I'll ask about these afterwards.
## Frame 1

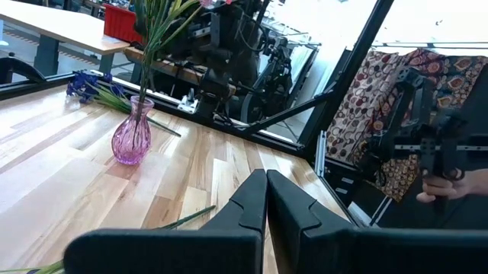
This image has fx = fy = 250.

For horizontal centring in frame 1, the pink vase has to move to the right.
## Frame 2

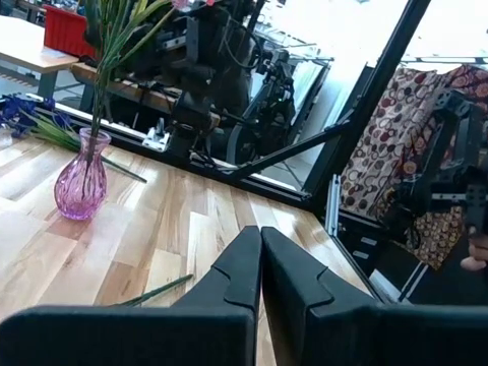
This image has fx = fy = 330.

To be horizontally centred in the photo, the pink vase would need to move right.
